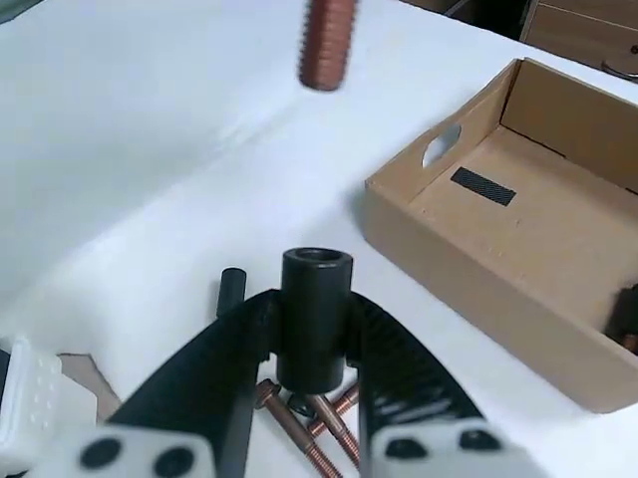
(1) Which lies at a shorter distance from the camera: point <496, 119> or the black sleeve at <317, 316>?
Solution: black sleeve at <317, 316>
(2) Say whether point <596, 398> sits closer to the lens than point <336, 330> does. Reply YES or NO.
Solution: NO.
(3) Let me know the depth of point <517, 396>. Give it in mm. Digits only.
Solution: 266
(4) Distance between point <517, 396> and the black sleeve at <317, 316> please
Give it in mm. Digits only.
Solution: 195
(5) Tell me by how much point <189, 33> is farther from the camera than point <373, 416>. Give it in mm. Digits only.
Solution: 413
(6) how far point <258, 347> from point <373, 416>
Give it in mm. Digits only.
Solution: 37
(7) How far back from the lens is point <258, 347>, in mm? Digits only.
Solution: 111
